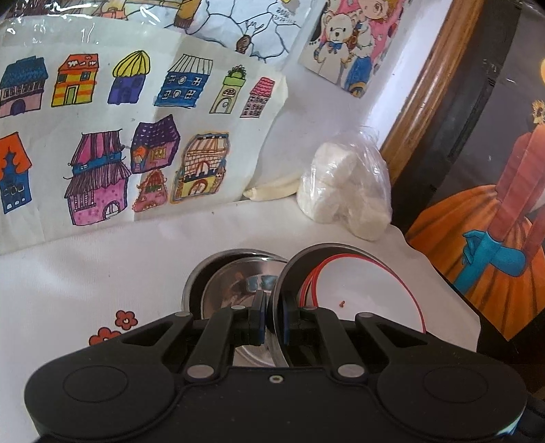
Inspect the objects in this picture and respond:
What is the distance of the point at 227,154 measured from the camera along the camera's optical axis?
34.8cm

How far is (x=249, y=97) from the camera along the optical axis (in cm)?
30.5

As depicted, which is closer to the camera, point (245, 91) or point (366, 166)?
point (245, 91)

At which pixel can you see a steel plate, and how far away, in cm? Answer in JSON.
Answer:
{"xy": [232, 283], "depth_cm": 25.5}

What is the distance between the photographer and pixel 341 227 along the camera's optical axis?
19.34 inches

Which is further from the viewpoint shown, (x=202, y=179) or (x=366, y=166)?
(x=366, y=166)

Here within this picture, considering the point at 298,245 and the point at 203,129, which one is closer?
the point at 203,129

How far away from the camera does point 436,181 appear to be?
684 mm

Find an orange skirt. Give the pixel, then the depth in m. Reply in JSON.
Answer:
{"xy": [460, 222], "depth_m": 0.651}

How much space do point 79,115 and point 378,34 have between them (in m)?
0.511

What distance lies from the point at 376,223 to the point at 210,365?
44.8 centimetres

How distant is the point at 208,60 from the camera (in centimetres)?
22.9

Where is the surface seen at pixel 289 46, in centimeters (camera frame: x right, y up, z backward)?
(2.2, 23.3, -28.4)

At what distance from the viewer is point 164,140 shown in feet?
0.855

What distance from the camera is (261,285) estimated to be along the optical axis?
272 millimetres

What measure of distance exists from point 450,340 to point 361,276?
338 millimetres

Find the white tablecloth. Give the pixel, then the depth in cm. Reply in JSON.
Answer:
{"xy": [102, 273], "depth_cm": 21.5}

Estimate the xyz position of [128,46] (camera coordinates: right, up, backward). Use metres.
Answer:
(-0.126, 0.155, -0.160)

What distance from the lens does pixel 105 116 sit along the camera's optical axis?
190mm

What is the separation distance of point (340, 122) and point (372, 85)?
13.0cm
